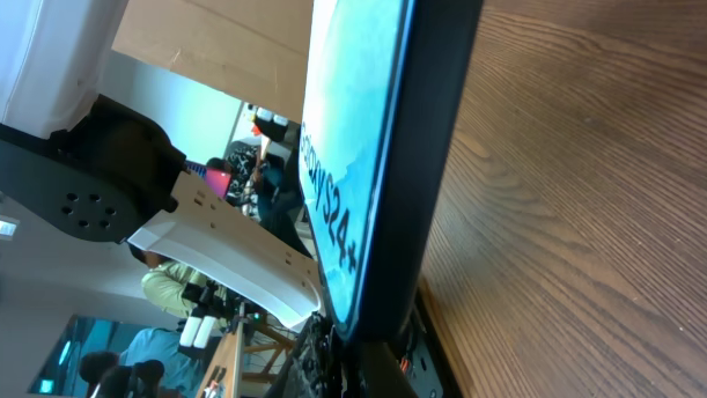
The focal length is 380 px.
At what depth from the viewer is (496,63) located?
1.671ft

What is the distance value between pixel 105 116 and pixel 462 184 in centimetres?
39.9

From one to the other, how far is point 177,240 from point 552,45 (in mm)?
441

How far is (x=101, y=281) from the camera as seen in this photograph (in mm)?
3430

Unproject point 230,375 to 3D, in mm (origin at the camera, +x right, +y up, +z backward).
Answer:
(-457, -657, -1391)

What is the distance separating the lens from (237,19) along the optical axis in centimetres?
73.2

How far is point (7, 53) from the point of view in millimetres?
205

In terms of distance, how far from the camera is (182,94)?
299.3 centimetres

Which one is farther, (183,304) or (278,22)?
(183,304)

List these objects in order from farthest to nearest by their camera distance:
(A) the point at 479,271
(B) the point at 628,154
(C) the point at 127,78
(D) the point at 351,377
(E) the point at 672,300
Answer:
(C) the point at 127,78 → (A) the point at 479,271 → (B) the point at 628,154 → (E) the point at 672,300 → (D) the point at 351,377

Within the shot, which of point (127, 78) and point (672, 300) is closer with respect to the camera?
point (672, 300)

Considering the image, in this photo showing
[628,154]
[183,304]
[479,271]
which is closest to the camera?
[628,154]

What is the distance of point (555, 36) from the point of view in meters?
0.423

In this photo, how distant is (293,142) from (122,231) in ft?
9.041

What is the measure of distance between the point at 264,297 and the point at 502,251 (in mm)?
252

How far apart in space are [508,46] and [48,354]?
4.356 meters

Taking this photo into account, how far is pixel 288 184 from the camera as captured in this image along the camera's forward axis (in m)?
2.891

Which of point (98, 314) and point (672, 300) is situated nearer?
point (672, 300)

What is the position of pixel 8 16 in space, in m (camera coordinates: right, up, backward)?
(-0.183, 0.097, -0.196)

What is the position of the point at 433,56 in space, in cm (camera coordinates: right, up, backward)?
(0.9, 1.5, -4.0)

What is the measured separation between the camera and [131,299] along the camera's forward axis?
352.5cm

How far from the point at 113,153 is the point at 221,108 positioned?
3052mm

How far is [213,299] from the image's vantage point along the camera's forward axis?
5.255 feet
